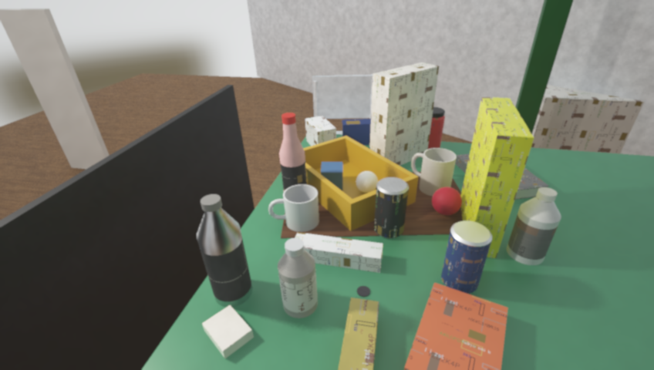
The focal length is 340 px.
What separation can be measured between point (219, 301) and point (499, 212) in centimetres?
53.5

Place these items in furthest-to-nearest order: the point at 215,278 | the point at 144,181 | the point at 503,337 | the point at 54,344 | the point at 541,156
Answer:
the point at 541,156 → the point at 144,181 → the point at 54,344 → the point at 215,278 → the point at 503,337

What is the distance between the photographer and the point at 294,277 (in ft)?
1.762

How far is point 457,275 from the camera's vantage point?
600 millimetres

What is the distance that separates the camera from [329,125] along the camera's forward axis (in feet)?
3.627

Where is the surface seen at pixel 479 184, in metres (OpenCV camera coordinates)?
(0.292, -0.001, 0.659)

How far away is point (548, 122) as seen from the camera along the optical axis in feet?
8.153

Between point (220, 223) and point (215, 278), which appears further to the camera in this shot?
point (215, 278)

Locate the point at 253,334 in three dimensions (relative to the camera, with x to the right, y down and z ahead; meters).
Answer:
(-0.121, 0.246, 0.564)

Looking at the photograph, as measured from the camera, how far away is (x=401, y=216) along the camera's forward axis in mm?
723

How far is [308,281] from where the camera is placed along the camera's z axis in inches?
21.74

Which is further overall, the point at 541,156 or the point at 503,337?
the point at 541,156

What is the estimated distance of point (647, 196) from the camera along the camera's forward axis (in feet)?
2.820

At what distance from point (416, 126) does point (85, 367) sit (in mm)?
1008

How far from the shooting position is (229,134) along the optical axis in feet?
4.146

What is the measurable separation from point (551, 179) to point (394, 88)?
50.4cm

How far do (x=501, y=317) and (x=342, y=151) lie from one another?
63.4 cm

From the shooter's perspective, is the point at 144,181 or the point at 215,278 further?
the point at 144,181

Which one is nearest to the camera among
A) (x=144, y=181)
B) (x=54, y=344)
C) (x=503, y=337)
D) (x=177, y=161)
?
(x=503, y=337)

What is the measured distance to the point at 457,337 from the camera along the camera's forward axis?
514mm

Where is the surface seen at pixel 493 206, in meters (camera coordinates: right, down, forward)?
(0.306, 0.039, 0.633)

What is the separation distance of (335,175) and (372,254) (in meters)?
0.289

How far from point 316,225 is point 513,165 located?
1.380 feet
